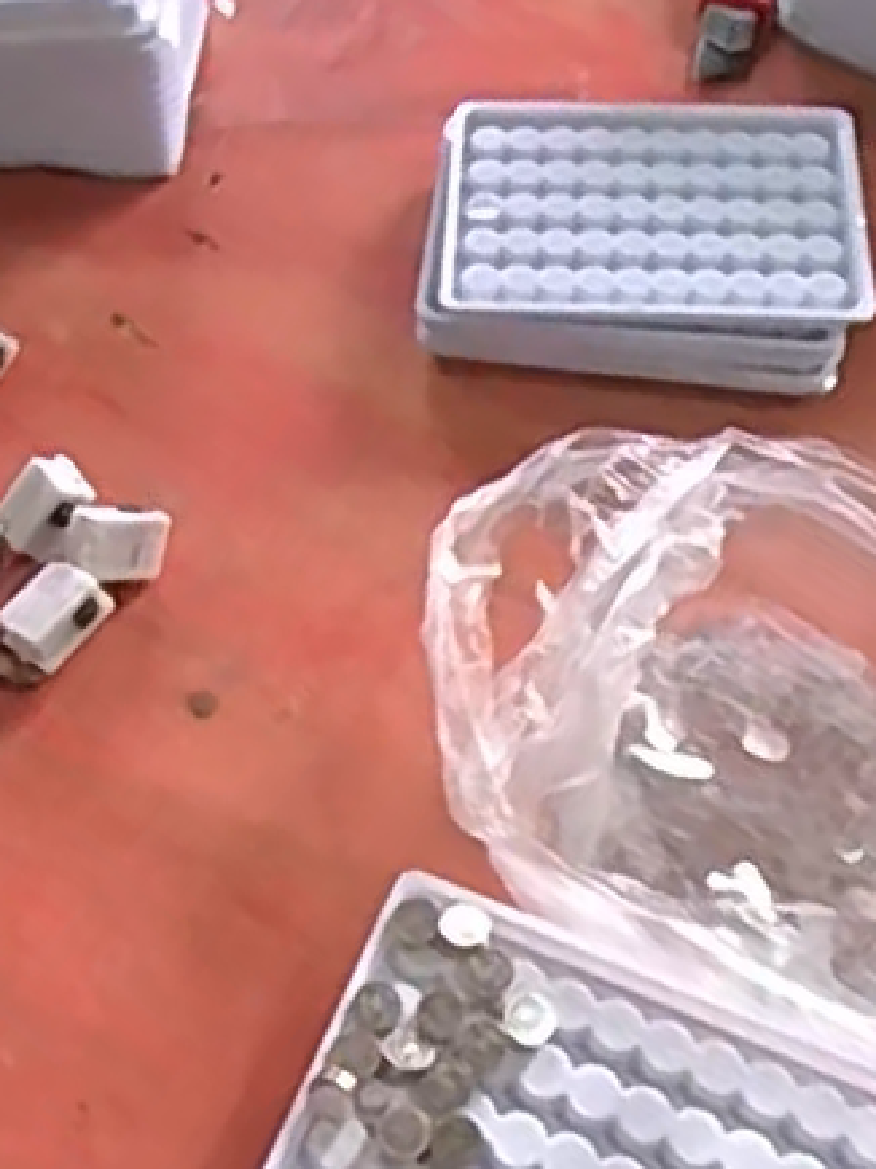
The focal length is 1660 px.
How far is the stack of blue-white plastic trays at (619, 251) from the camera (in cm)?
53.8
